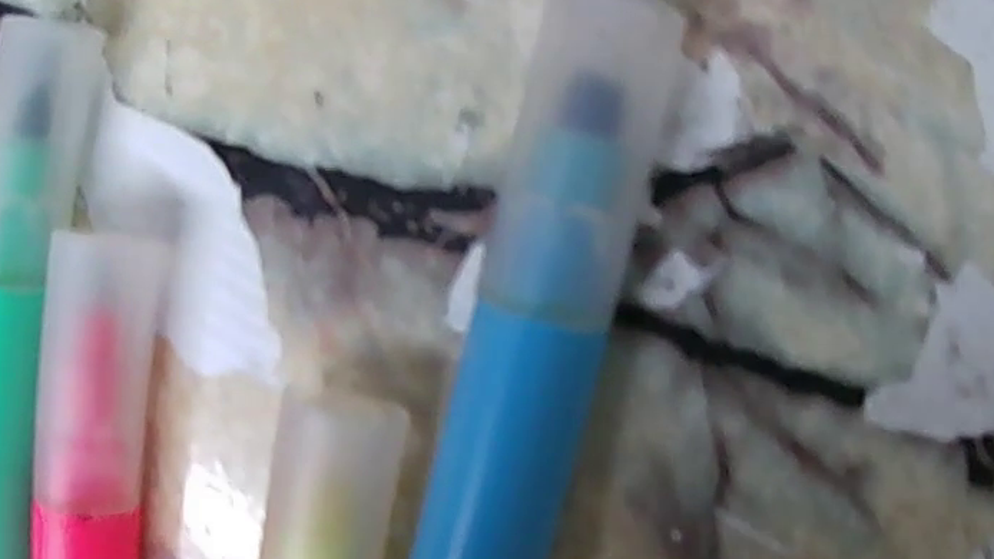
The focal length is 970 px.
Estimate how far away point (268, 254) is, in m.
0.118
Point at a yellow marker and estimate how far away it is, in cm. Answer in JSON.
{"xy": [340, 447], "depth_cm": 11.1}
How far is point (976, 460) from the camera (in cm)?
10.1
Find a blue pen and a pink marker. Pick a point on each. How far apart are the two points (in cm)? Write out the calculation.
Blue pen: at (606, 55), depth ≈ 10.2 cm
Pink marker: at (103, 300), depth ≈ 11.5 cm
Gap in the image plane ≈ 6.6 cm
Depth gap = 11.5 − 10.2 = 1.3 cm
Distance = √(gap in the image plane² + depth gap²) = √(6.6² + 1.3²) = 6.7 cm
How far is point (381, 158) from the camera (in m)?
0.113
